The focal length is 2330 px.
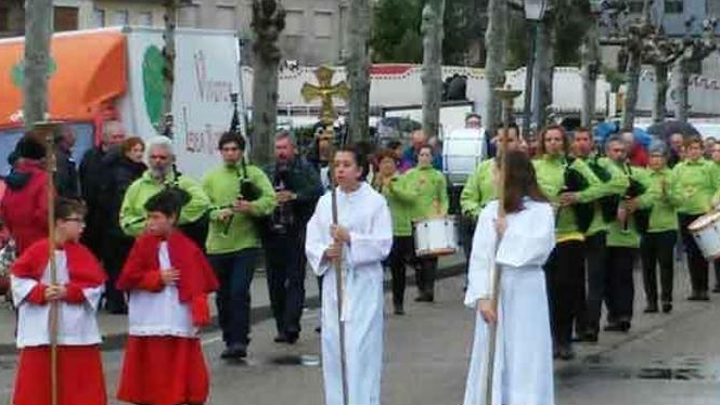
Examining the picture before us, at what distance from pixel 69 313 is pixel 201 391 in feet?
2.90

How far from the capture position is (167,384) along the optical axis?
1338 cm

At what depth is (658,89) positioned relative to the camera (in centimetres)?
5883

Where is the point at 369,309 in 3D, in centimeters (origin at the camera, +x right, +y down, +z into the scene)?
(5, 63, 1362)

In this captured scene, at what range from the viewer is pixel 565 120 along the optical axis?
52.4 m

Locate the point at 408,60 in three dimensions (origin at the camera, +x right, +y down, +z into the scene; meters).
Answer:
(1.65, -4.86, 79.25)

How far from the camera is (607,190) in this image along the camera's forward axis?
723 inches

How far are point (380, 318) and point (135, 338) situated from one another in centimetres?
144

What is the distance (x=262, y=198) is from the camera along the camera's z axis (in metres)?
17.9

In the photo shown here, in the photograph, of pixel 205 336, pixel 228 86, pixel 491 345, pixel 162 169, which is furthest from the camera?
pixel 228 86

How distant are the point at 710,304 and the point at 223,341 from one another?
298 inches

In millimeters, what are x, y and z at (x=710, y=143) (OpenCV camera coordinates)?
(4214, -710, 27867)

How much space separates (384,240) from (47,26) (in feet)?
40.0

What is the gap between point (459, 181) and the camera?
36.3 m

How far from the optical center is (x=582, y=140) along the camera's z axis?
18.6 m

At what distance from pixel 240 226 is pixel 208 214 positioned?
0.34m

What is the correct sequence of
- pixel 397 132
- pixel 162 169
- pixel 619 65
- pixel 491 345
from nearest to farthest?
1. pixel 491 345
2. pixel 162 169
3. pixel 397 132
4. pixel 619 65

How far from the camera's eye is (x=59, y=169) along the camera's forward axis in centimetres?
2054

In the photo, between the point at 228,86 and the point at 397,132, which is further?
the point at 397,132

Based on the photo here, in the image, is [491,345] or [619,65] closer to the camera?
[491,345]

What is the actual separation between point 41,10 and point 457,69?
3843 cm

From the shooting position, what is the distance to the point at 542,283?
1293 centimetres

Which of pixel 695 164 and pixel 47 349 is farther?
pixel 695 164
